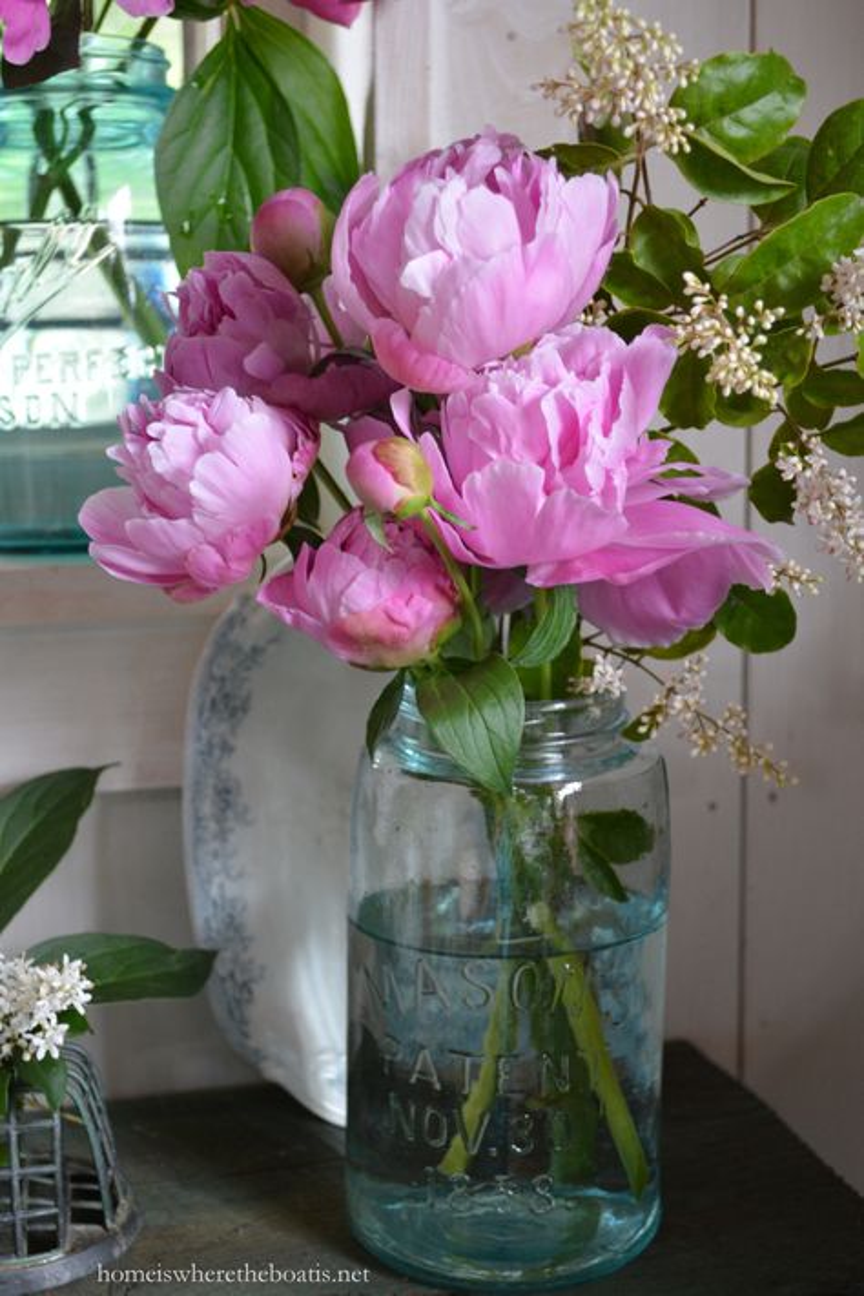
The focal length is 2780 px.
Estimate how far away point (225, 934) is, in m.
1.034
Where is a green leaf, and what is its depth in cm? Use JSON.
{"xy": [250, 135], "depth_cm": 95.0}
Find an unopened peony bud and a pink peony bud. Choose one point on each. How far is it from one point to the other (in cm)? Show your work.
Unopened peony bud: pixel (294, 236), depth ≈ 83.1 cm
Pink peony bud: pixel (369, 595), depth ≈ 76.8 cm
Difference in the image plane ≈ 11.1 cm
Depth difference = 83.1 - 76.8 = 6.3 cm
Total distance = √(difference in the image plane² + depth difference²) = √(11.1² + 6.3²) = 12.8 cm
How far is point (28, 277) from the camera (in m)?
0.983
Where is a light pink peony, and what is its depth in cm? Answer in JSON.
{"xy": [589, 485], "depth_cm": 75.8}
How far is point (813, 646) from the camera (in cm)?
109.4
